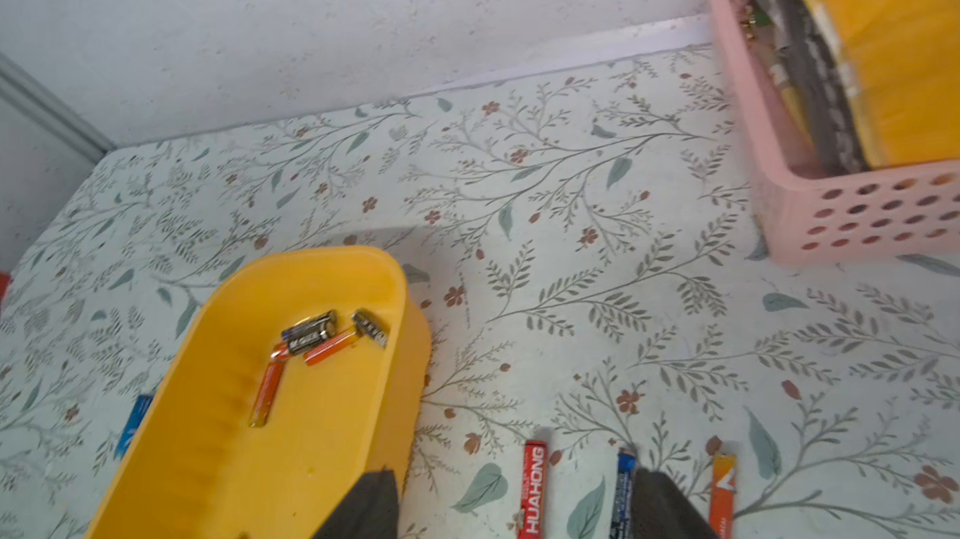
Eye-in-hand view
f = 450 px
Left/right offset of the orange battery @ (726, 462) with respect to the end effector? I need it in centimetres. Right 10.6 cm.
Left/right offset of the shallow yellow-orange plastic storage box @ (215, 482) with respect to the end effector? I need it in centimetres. Left 20.4 cm.
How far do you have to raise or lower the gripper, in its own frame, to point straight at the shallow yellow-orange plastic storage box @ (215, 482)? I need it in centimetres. Down 18.5 cm.
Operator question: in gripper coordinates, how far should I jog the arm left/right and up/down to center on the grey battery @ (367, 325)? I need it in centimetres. Left 11.0 cm / down 11.4 cm.
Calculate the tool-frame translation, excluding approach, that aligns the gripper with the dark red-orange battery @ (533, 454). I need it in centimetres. Right 1.0 cm / down 12.3 cm.
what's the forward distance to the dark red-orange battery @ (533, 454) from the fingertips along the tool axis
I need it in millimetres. 113 mm.
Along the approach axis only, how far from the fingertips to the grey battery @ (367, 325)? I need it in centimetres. 21.2 cm.
